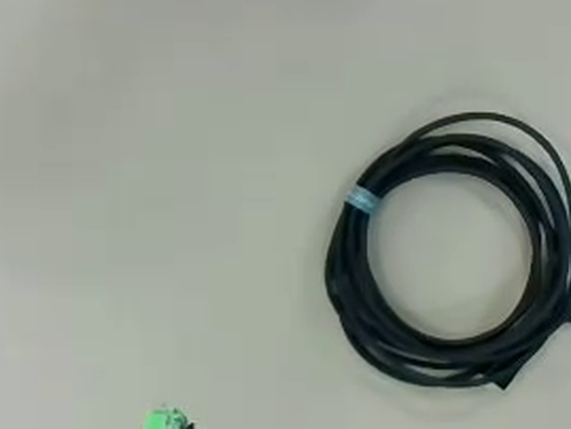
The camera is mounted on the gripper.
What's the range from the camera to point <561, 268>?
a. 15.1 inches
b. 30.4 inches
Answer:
a
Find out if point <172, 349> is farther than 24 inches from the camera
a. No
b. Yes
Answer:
a
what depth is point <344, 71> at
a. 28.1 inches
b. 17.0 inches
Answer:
b
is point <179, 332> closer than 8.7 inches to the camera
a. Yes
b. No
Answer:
b
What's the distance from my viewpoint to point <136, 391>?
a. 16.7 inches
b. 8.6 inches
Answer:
a
